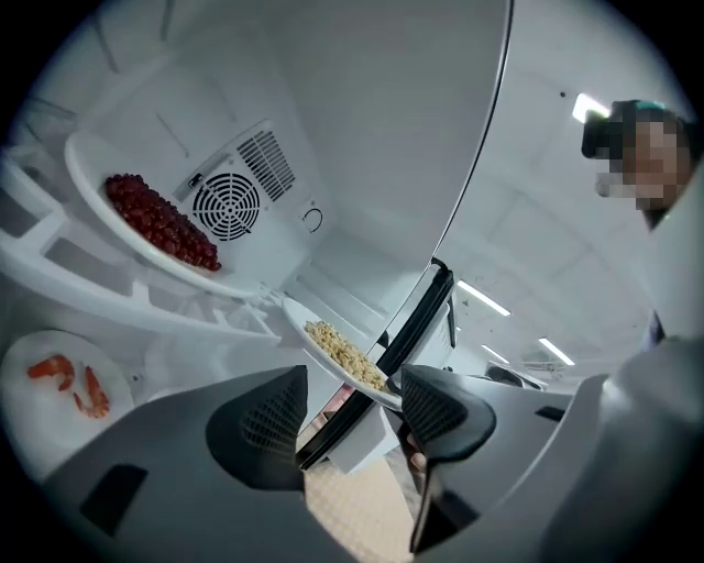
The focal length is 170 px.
How far does point [318, 158] lie from the point of view of this shot, in inches? Number only.
Answer:
8.0
Where along the depth axis is point [215, 322], counting from the camera, in inches? Number only.
Answer:
8.6
Who's closer to the camera, point [250, 266] or point [337, 165]?
Answer:
point [337, 165]
Which lies at the greater depth: point [222, 249] or point [325, 128]?
Answer:
point [222, 249]
Estimate the real-world distance between point [337, 165] and point [504, 258]. [inches] Number only.
Answer:
144.2
